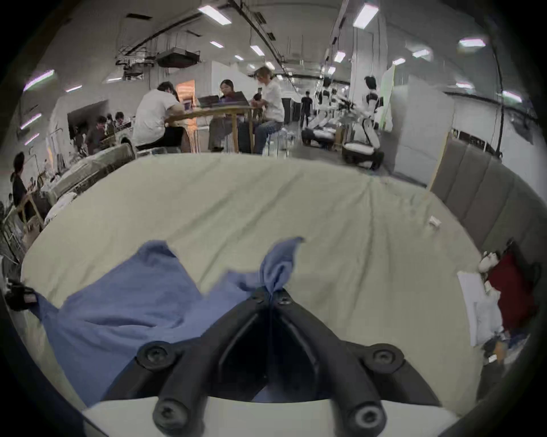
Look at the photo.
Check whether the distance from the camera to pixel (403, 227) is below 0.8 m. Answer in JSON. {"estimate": true}
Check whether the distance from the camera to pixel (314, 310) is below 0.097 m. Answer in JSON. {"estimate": false}
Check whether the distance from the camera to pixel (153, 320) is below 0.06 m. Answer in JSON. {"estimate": false}
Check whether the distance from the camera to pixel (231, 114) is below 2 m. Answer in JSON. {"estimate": true}
